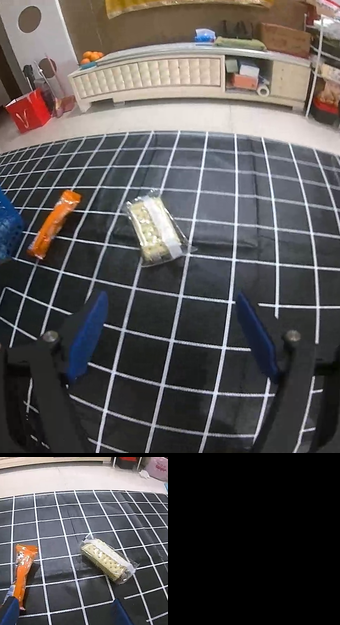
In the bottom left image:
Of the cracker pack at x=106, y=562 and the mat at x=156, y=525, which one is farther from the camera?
The mat
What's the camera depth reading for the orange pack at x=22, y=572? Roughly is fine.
22cm
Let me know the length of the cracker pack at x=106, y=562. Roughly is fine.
10cm
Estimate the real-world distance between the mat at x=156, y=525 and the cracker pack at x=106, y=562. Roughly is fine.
19cm
